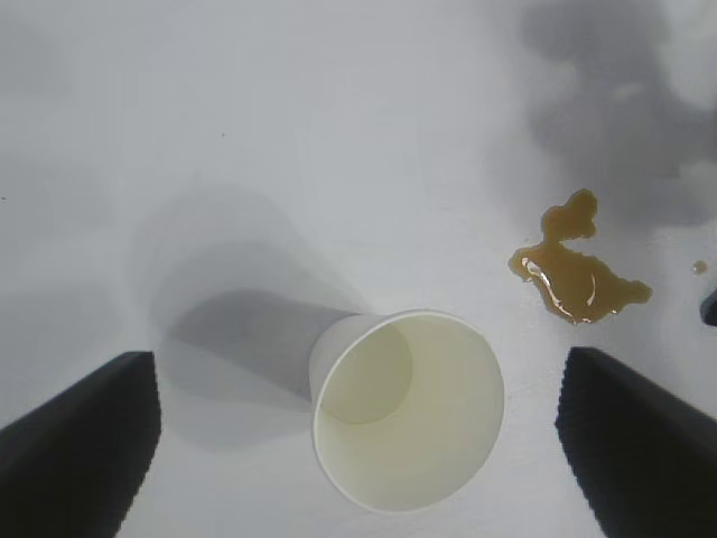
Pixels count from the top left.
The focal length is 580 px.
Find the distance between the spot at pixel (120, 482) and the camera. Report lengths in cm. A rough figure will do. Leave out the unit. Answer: 11
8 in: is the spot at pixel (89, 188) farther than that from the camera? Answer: Yes.
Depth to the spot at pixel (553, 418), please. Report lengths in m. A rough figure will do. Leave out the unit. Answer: 0.31
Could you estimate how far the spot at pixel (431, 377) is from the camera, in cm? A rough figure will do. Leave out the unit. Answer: 27
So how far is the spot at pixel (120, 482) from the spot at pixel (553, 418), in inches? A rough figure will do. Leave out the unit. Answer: 10
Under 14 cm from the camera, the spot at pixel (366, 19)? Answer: No.
